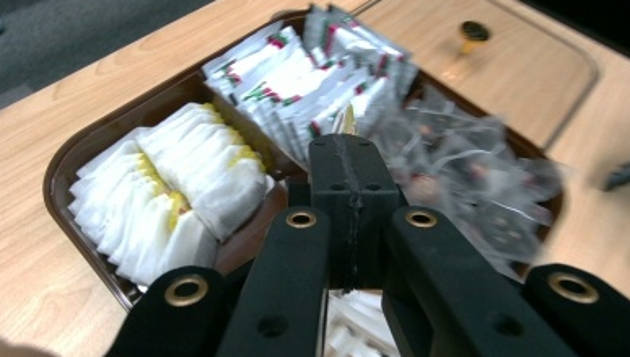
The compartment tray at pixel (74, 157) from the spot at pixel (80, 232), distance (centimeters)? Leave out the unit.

5.1

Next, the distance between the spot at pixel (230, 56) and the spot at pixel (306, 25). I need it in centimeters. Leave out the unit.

7.5

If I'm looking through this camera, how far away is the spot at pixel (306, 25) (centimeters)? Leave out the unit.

30.2

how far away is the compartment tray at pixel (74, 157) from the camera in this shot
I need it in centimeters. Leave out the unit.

22.1

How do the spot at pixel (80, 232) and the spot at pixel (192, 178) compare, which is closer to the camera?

spot at pixel (80, 232)

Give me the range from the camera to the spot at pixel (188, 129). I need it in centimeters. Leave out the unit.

25.3

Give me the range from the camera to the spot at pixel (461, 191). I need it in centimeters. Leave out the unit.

22.2

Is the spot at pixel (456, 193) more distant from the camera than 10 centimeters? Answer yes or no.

Yes

